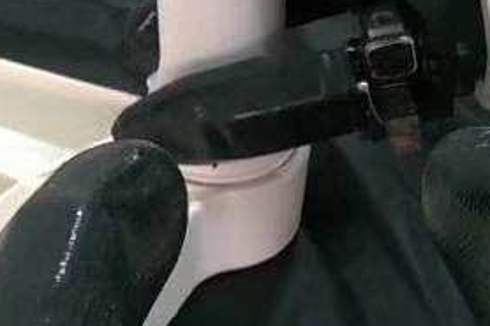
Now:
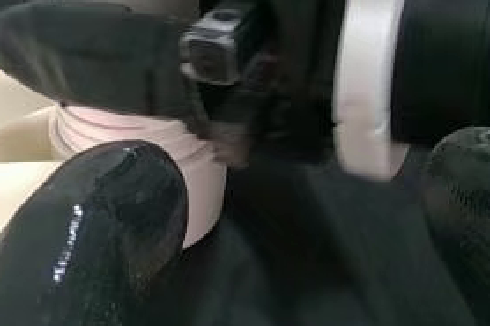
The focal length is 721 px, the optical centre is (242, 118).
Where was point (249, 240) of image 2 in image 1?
[313, 249]
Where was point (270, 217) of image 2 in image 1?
[332, 227]
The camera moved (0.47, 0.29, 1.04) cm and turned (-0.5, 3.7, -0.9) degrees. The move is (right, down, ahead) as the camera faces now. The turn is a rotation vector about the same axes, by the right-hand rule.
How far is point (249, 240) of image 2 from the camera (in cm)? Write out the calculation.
Match in image 1: (313, 249)
Lens distortion: small
Corrected for the turn = (313, 249) rotated by (0.5, -3.7, 0.9) degrees = (264, 243)
Parallax in x = 264 − 249 = 15 px
Pixels from centre = 264 − 242 = 22 px
Depth = (focal length × move right − pixels from centre × move ahead) ÷ parallax = (721 × 0.47 − 22 × 1.04) ÷ 15 = (338.87 − 22.88) ÷ 15 = 315.99 ÷ 15 = 21.1 cm
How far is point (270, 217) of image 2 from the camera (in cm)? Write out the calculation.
Match in image 1: (332, 227)
Lens distortion: small
Corrected for the turn = (332, 227) rotated by (0.5, -3.7, 0.9) degrees = (283, 221)
Parallax in x = 283 − 270 = 13 px
Pixels from centre = 283 − 242 = 41 px
Depth = (focal length × move right − pixels from centre × move ahead) ÷ parallax = (721 × 0.47 − 41 × 1.04) ÷ 13 = (338.87 − 42.64) ÷ 13 = 296.23 ÷ 13 = 22.8 cm
